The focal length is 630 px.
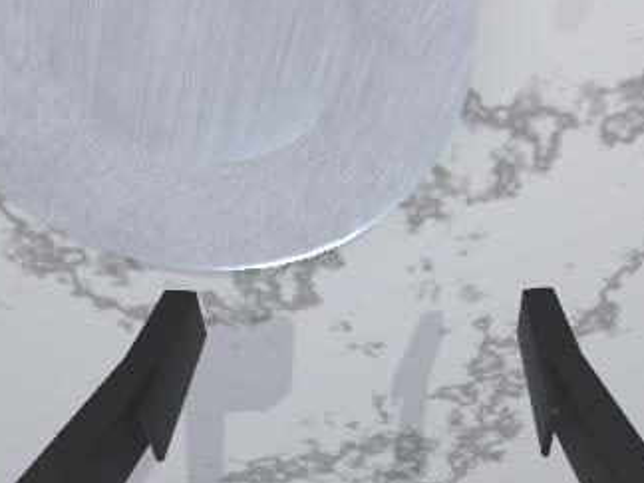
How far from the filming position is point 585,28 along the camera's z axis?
0.17m

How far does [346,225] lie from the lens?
197 millimetres

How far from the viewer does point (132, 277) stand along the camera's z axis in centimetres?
23.7

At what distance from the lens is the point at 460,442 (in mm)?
283

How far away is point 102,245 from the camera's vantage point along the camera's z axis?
8.22 inches

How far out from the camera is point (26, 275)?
0.24 m

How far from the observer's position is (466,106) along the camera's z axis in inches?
7.27

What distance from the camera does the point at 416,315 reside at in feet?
0.78

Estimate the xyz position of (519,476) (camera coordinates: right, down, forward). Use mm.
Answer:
(94, 110, 296)

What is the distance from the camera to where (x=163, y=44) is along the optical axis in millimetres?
178

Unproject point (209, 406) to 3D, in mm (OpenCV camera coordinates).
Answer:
(-44, 67, 278)
